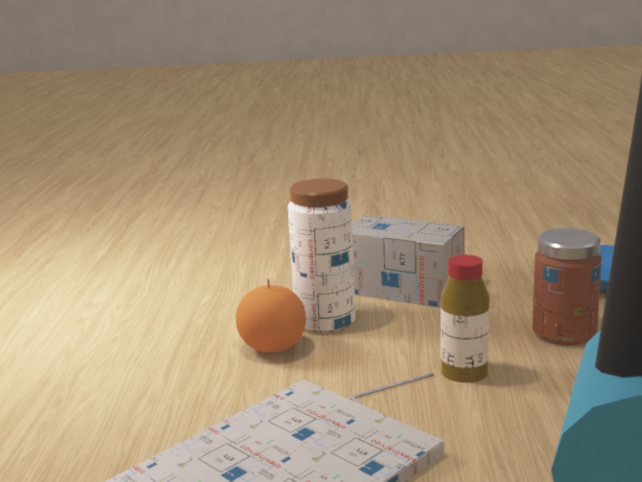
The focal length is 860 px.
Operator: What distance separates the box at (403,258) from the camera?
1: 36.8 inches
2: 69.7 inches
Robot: 1
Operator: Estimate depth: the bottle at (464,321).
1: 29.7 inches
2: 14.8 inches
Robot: 1
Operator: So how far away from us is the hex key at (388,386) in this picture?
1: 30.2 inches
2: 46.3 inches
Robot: 1
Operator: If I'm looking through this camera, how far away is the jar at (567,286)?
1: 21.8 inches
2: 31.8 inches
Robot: 2
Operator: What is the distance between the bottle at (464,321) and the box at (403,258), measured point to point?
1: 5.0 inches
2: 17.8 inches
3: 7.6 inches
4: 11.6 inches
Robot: 3
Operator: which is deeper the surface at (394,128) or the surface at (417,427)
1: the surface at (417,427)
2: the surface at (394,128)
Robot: 2
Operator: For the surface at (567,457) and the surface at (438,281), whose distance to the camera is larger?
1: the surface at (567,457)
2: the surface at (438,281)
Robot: 2
